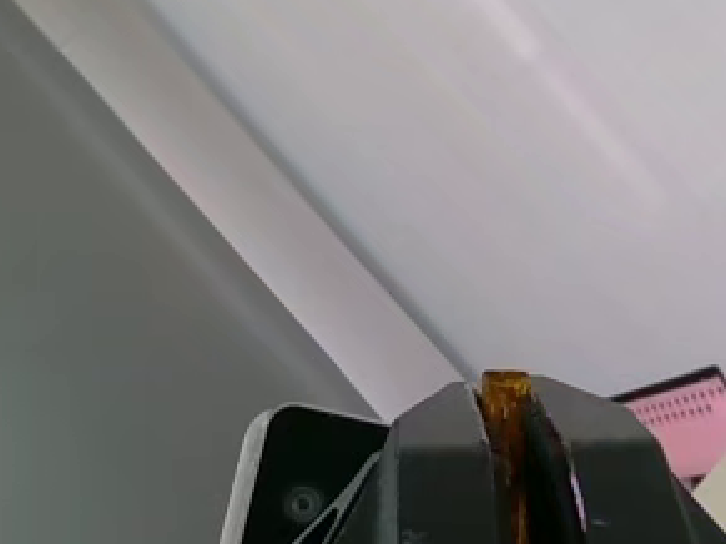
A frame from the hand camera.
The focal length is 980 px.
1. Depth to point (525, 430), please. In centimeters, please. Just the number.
8.7
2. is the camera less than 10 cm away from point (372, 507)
Yes
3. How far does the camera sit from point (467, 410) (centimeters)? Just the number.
8.6
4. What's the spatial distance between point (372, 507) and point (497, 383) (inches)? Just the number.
1.1
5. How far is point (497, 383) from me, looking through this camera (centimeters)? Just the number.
9.4
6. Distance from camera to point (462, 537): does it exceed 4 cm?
Yes
